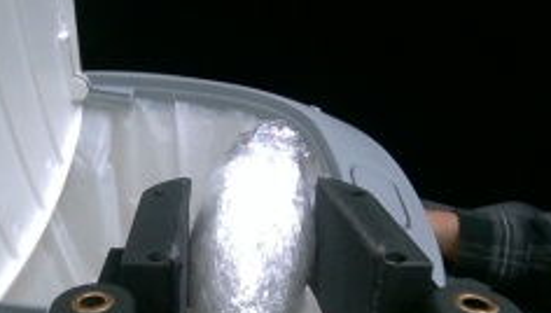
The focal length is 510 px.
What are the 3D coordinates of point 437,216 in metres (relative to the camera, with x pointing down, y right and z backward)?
(0.058, 0.152, -0.503)

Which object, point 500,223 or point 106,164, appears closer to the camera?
point 106,164

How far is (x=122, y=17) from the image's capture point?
1290mm

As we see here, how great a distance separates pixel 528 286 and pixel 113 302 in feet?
1.598

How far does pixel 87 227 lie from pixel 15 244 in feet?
0.270

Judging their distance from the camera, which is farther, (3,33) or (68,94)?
(68,94)

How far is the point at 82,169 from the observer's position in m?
0.258

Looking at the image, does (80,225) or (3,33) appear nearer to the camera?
(3,33)

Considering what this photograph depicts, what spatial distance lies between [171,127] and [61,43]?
7.2 centimetres

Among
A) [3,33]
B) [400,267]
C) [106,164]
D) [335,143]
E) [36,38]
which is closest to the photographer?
[400,267]

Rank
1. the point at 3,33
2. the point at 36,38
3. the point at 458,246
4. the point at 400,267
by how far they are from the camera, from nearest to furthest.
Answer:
the point at 400,267 → the point at 3,33 → the point at 36,38 → the point at 458,246

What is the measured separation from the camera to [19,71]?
19.6 centimetres

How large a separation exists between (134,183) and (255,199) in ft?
0.644

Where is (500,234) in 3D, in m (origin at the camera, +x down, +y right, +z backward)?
(0.071, 0.200, -0.481)

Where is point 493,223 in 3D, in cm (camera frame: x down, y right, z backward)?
(6.2, 19.7, -48.9)

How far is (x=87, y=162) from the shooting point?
0.853 ft

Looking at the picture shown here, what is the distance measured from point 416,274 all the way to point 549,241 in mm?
457

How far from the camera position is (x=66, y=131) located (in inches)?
9.73

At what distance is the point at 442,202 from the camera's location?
151.3cm

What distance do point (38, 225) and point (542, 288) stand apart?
43.9 cm

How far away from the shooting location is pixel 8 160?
18.3cm

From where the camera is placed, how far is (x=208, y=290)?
3.44 inches

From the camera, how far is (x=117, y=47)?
1338mm
